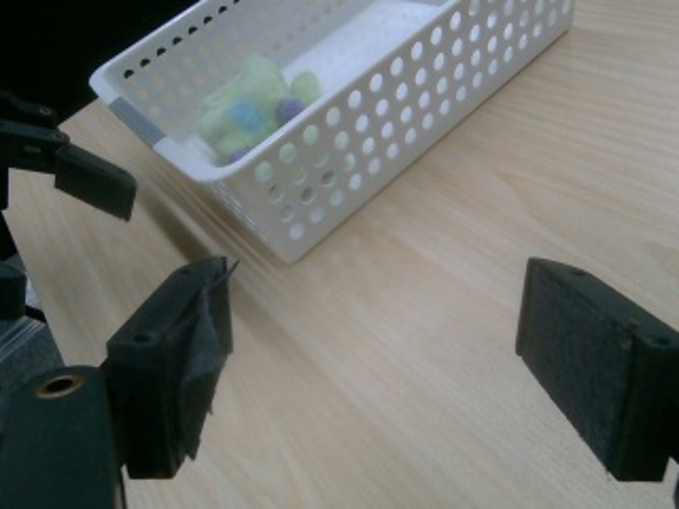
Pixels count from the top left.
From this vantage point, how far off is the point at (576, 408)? 0.081 m.
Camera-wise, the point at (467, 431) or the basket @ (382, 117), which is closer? The point at (467, 431).
